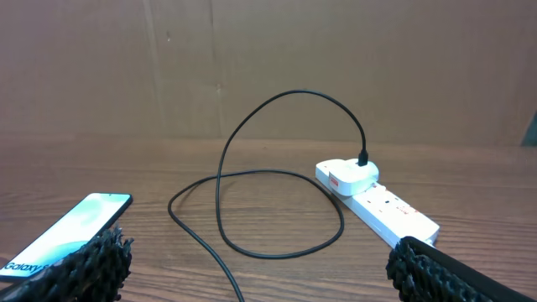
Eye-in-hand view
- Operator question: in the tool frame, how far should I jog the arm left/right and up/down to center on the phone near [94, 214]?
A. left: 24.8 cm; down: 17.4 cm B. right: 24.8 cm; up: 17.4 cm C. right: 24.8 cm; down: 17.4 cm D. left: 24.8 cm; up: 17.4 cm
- A.
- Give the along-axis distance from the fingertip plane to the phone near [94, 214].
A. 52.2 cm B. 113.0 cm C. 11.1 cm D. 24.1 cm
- D.
